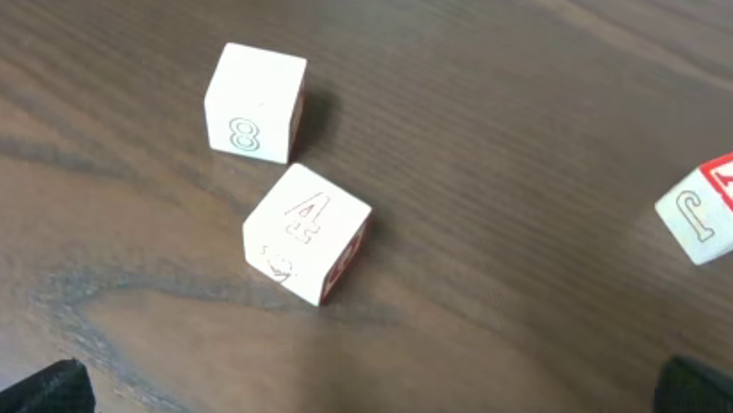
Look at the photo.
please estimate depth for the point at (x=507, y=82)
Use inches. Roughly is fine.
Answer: 10 in.
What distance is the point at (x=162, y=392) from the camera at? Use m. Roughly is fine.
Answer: 0.18 m.
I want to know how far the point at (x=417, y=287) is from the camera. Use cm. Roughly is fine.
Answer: 21 cm.
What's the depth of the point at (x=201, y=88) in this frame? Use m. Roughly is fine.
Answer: 0.23 m.
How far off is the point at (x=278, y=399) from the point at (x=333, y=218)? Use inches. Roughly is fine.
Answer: 2 in.
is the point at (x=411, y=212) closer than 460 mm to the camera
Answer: Yes.
